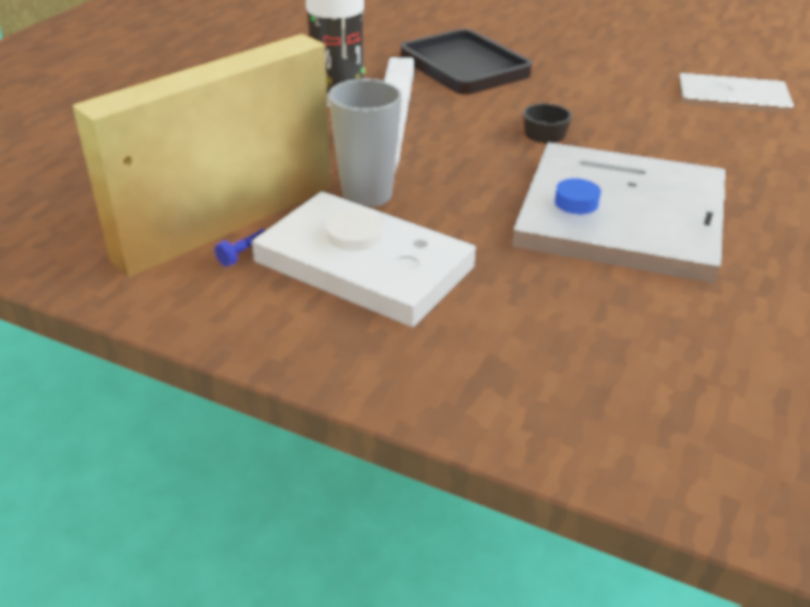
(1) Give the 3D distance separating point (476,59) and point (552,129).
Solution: About 21 cm.
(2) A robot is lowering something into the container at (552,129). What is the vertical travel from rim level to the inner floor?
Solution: About 2 cm.
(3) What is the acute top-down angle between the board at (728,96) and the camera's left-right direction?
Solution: About 11 deg.
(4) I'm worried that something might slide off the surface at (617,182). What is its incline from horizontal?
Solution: About 2 deg.
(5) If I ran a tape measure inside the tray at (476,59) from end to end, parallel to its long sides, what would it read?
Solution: About 12 cm.
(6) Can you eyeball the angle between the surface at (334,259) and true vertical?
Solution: About 90 deg.
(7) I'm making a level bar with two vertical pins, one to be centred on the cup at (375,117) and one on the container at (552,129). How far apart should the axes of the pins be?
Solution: About 21 cm.
